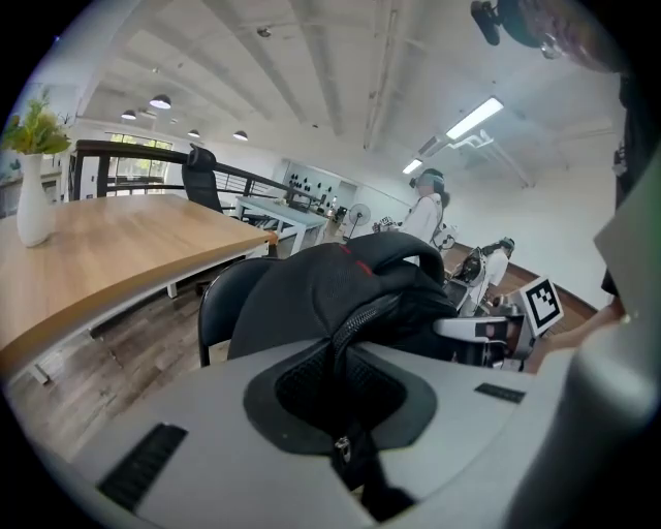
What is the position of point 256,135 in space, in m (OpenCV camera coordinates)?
(-3.020, -5.113, 4.834)

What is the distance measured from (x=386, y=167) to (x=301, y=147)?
331.4cm

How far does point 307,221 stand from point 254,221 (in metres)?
0.48

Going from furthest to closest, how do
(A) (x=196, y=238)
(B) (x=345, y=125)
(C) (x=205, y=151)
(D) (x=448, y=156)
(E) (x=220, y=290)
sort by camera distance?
(B) (x=345, y=125) → (D) (x=448, y=156) → (C) (x=205, y=151) → (A) (x=196, y=238) → (E) (x=220, y=290)

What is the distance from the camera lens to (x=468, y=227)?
10.348 feet

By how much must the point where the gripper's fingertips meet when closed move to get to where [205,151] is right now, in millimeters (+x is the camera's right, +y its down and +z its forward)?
(-894, -838, 653)

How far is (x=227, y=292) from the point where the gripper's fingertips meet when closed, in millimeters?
313

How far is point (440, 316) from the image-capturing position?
186mm

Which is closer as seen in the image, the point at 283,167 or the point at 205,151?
the point at 205,151

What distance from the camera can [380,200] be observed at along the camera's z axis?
5.46 metres

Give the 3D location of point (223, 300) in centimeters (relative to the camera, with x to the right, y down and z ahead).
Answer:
(-24.2, 8.0, 30.2)

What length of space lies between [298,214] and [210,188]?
924 millimetres

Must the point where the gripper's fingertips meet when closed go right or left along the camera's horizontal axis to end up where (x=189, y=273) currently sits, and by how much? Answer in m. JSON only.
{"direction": "left", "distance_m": 0.376}

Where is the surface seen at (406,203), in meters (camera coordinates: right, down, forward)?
(2.743, -2.274, 5.291)

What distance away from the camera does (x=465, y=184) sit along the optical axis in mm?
3413

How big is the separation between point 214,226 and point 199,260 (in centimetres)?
22.5

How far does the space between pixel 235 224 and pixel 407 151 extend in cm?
531.1

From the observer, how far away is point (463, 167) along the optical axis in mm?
3024

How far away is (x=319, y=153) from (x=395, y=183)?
3022 mm

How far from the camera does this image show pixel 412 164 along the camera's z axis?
11.634ft

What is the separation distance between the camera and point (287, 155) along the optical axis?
206.48 inches

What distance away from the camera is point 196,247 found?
34.0 cm

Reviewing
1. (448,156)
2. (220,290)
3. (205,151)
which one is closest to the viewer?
(220,290)

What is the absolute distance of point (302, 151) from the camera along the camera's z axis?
16.954ft

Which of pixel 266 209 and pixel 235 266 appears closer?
pixel 235 266
